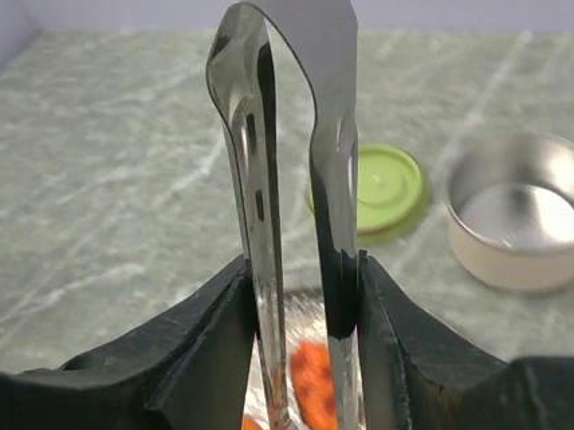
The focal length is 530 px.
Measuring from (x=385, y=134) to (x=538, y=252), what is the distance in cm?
23.5

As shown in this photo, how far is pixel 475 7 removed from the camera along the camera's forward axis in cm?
59.2

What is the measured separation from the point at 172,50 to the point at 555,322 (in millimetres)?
616

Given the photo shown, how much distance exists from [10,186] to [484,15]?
60.3 centimetres

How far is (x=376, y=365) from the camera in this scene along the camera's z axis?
0.315ft

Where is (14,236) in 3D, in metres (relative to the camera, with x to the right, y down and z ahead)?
(-0.299, 0.023, 0.598)

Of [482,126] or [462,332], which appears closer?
[462,332]

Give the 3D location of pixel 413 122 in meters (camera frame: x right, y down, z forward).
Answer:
(0.132, -0.096, 0.540)

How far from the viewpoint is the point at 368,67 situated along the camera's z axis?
0.616 meters

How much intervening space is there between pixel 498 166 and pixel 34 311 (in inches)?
17.61

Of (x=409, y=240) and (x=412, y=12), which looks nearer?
(x=409, y=240)

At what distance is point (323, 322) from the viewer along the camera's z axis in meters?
0.415

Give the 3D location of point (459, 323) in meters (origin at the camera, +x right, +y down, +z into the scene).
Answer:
(0.131, 0.083, 0.394)

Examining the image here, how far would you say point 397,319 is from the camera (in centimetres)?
9.5

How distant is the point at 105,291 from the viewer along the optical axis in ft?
1.679

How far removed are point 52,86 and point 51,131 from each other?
0.113m

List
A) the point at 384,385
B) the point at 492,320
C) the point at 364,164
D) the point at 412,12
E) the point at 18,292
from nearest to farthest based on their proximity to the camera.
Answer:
1. the point at 384,385
2. the point at 492,320
3. the point at 364,164
4. the point at 18,292
5. the point at 412,12

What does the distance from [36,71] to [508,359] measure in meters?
0.783

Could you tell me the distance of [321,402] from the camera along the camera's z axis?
360mm

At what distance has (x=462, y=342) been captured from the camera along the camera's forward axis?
85 millimetres

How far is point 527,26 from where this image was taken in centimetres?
58.2

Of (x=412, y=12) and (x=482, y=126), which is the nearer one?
(x=482, y=126)

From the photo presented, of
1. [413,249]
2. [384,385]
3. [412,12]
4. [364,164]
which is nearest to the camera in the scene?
[384,385]
